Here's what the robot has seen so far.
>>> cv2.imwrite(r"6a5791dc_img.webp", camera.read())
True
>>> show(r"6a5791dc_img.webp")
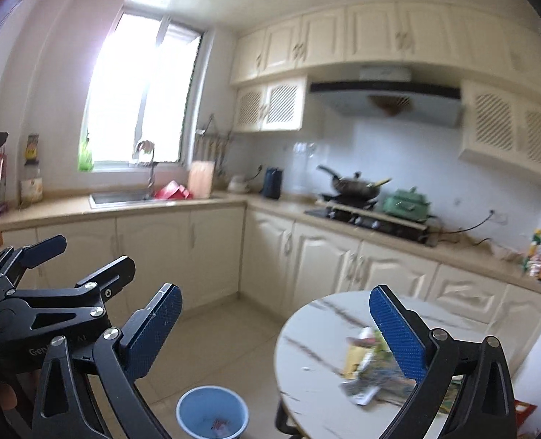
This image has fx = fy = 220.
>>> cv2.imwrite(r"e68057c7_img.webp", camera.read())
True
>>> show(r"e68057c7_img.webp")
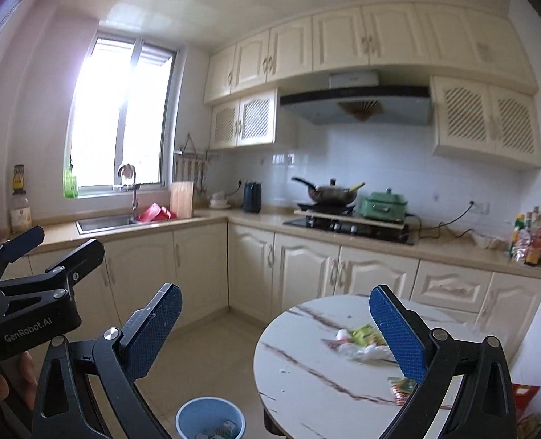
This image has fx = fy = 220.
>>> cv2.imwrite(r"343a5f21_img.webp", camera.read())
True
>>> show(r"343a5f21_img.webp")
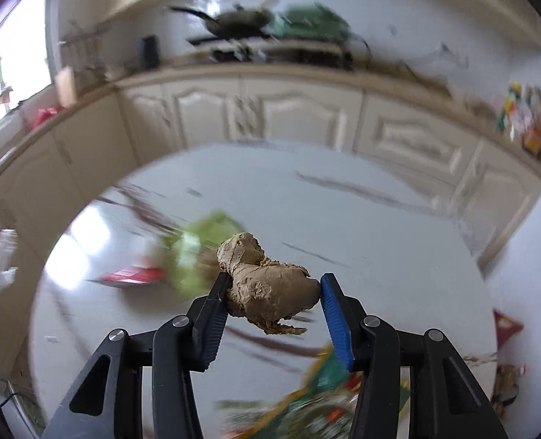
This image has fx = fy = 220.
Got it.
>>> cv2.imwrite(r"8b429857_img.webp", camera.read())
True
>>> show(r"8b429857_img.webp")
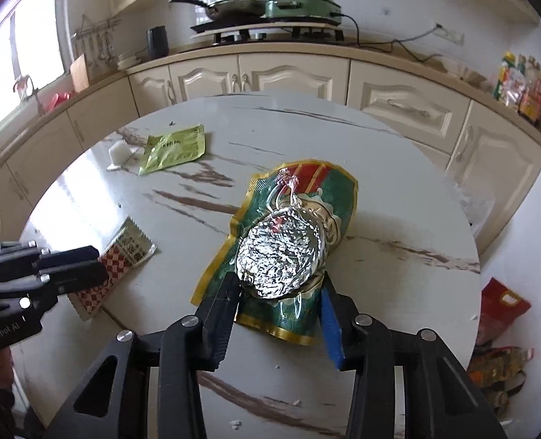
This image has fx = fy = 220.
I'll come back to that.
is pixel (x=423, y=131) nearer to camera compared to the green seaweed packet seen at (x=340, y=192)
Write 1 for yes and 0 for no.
0
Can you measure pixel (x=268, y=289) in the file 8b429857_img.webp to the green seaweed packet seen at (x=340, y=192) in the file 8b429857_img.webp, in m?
0.064 m
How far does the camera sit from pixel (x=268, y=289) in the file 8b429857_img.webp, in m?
0.101 m
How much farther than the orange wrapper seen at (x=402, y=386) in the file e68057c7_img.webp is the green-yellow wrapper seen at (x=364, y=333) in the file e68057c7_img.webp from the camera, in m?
0.173 m
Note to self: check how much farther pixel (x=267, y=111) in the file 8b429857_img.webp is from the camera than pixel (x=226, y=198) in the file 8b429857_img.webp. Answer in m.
0.130 m
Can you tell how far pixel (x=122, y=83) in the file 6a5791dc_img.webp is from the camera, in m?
1.186 m
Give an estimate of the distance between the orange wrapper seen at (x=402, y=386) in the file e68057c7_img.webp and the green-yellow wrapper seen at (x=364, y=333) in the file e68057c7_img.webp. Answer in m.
0.178 m
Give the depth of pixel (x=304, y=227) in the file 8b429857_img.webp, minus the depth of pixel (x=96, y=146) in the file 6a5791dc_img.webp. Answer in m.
-1.062 m
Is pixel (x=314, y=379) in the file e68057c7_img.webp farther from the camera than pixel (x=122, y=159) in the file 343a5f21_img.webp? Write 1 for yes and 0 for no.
0
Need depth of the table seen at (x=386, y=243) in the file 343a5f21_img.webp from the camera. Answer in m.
0.221 m
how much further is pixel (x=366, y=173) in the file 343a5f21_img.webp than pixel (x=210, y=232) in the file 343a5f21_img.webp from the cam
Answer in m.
0.088 m
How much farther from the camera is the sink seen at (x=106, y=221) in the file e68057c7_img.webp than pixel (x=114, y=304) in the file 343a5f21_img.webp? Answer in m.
1.042 m
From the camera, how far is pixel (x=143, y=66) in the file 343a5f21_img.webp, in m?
0.946 m
